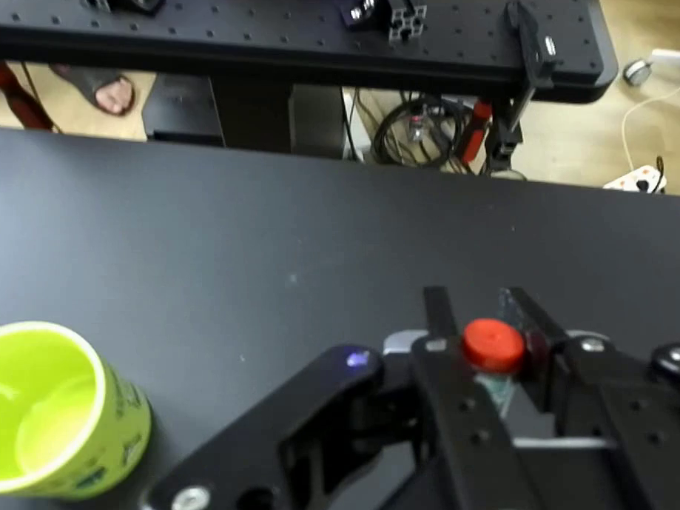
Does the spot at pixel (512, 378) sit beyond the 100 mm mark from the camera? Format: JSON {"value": true}
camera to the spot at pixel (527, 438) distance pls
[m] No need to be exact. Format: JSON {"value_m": 0.39}
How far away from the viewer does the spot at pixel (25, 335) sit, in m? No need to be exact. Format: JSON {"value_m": 0.33}
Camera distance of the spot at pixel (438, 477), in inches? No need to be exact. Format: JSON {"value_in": 3}
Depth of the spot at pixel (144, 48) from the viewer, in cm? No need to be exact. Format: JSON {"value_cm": 46}
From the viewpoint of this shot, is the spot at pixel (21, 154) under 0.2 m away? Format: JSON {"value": false}
